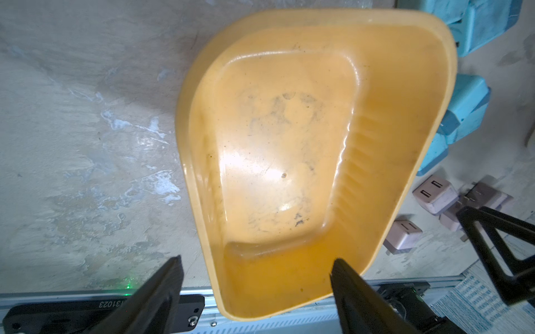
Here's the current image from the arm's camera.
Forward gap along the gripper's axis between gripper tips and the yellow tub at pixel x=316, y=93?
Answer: 10.3 cm
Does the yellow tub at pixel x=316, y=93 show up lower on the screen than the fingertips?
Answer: no
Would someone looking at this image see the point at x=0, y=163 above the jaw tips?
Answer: yes
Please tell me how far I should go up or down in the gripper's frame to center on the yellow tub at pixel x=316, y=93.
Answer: up: 6.6 cm
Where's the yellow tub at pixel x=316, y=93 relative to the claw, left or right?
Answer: right
